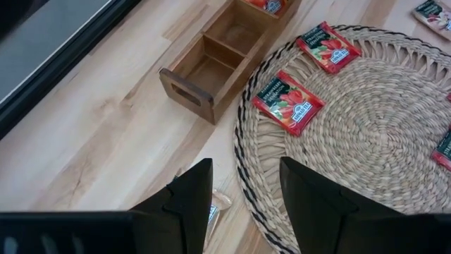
Q1. I'd like to know the width of the red sachet at x=284, y=99.
A1. Roughly 75 millimeters.

Q2. How far does the camera sit from the red sachet at x=284, y=99?
A2. Roughly 306 millimeters.

